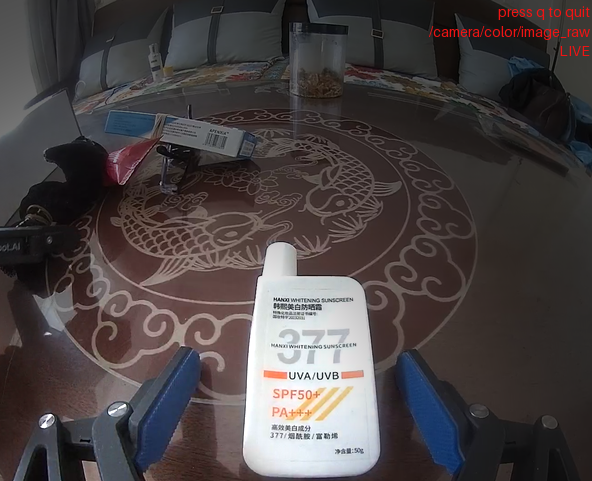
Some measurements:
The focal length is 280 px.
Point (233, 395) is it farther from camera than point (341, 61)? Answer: No
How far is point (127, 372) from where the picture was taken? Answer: Point (127, 372) sits about 106 mm away.
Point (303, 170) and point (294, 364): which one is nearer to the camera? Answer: Point (294, 364) is closest.
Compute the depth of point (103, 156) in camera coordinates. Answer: Somewhere near 187 mm.
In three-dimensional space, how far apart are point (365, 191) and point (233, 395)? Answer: About 163 mm, straight-line.
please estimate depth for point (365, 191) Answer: Estimated at 203 mm.
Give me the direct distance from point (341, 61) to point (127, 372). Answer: About 428 mm apart.
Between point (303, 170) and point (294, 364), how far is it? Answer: That's roughly 163 mm.
